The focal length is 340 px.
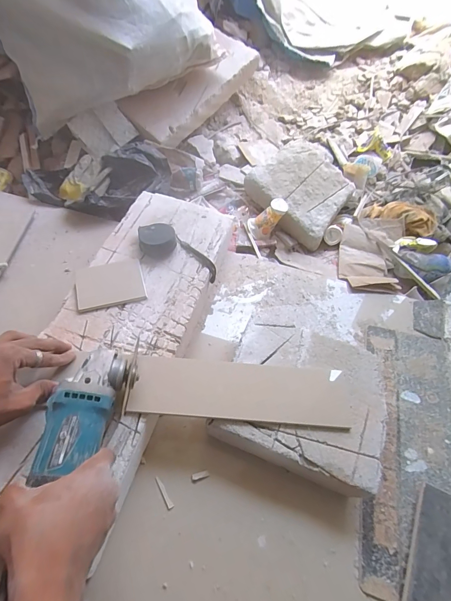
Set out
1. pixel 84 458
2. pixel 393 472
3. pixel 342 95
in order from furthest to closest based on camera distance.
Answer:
pixel 342 95 > pixel 393 472 > pixel 84 458

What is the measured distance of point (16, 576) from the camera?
247 millimetres

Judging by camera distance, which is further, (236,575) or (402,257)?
(402,257)

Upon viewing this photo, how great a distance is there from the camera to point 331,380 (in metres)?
0.48

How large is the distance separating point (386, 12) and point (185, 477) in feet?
7.38

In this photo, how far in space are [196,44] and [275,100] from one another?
1.211 ft

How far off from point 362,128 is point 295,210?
0.46 meters

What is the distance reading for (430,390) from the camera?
21.59 inches

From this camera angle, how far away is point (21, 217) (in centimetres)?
69.5

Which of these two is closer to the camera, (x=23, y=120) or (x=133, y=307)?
(x=133, y=307)

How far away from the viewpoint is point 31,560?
254 millimetres

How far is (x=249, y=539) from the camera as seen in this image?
432 millimetres

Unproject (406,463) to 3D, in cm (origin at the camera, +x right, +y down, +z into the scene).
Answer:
(25.9, 23.5, 48.2)

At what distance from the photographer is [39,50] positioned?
730 mm

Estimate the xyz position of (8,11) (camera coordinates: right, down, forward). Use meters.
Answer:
(-0.449, -0.599, 0.696)

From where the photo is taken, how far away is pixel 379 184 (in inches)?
35.88

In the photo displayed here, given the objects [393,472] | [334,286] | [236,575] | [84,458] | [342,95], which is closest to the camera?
[84,458]

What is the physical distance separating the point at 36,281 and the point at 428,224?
2.774 ft

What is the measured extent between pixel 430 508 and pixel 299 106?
108.4 centimetres

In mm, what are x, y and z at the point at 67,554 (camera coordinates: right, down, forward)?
(-123, 198, 261)

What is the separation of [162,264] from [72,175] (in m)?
0.41

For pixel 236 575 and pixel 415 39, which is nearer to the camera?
pixel 236 575

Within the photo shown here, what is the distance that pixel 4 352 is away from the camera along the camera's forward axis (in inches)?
15.25
